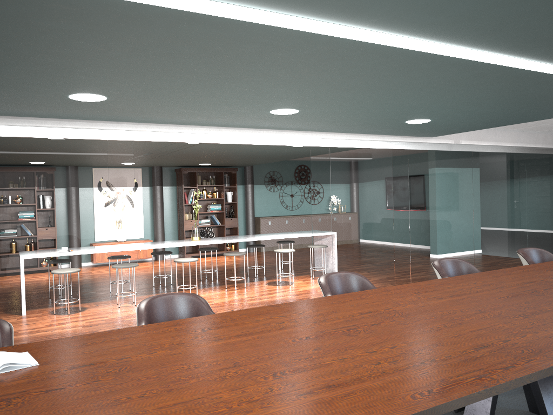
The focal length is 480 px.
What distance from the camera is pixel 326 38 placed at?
2.23 m

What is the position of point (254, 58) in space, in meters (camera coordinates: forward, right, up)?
(2.50, -0.12, 0.78)

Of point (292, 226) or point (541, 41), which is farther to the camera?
point (292, 226)

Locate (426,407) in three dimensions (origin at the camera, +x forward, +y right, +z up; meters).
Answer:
(1.33, 0.42, -0.56)

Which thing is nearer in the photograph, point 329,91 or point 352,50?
point 352,50

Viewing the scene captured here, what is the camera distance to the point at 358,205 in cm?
592

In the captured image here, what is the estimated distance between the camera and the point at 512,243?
24.4 feet

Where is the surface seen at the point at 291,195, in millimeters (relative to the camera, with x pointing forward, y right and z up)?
(12263, 380, 311)

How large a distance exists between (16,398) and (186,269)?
7.46 m

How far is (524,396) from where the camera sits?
3.03 m

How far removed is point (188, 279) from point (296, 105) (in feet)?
15.6

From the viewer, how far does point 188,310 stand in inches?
108

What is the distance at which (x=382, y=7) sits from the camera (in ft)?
6.15

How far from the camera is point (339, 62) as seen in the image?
8.63 ft

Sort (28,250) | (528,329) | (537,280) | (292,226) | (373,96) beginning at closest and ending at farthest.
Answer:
(528,329), (537,280), (373,96), (28,250), (292,226)

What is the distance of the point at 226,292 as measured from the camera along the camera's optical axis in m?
6.63

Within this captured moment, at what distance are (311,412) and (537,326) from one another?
4.22 feet

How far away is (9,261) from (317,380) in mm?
3474

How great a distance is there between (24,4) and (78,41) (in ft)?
1.38

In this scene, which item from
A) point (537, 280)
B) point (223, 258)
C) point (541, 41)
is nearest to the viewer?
point (541, 41)

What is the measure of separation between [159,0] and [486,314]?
6.58 feet

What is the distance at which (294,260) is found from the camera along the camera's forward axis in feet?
32.1

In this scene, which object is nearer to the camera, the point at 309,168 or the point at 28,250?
the point at 28,250
